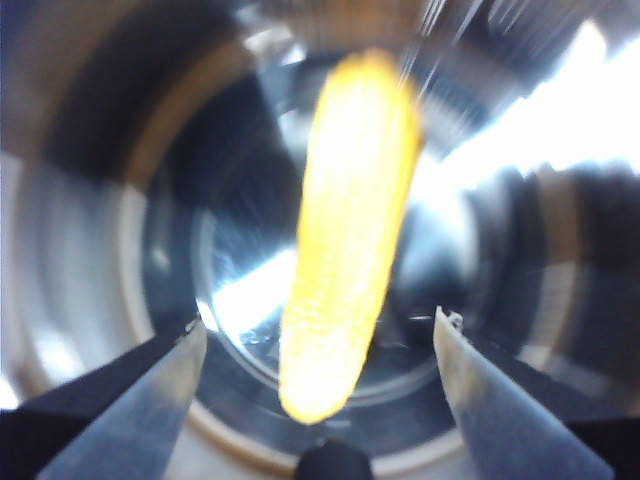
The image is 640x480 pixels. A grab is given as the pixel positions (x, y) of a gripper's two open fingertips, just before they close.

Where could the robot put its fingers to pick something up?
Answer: [[273, 231], [412, 260]]

